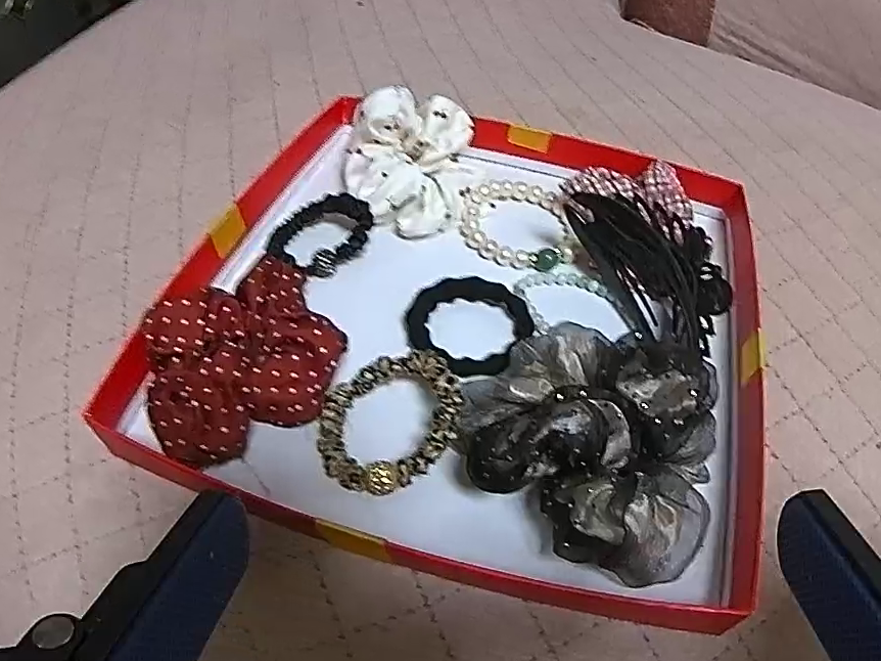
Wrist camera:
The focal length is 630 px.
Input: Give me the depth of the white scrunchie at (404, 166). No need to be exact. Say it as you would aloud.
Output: Thirty-two centimetres
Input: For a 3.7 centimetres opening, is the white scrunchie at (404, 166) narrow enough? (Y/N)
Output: N
